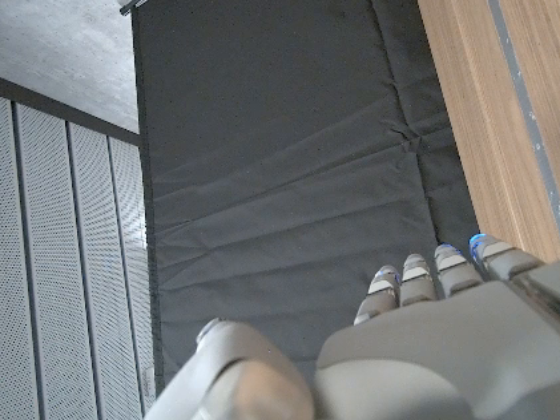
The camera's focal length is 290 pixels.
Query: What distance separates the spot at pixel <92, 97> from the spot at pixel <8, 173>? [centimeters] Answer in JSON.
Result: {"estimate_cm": 49.4}
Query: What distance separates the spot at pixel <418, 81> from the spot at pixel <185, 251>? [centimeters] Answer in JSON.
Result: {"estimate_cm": 71.4}
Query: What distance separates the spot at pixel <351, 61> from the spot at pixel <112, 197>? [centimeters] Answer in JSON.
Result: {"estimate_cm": 163.0}
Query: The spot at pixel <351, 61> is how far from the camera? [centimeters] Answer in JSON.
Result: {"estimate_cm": 67.0}
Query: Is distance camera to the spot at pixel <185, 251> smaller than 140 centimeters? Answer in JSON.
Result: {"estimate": true}
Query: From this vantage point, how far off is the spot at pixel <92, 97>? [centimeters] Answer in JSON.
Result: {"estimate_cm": 174.3}
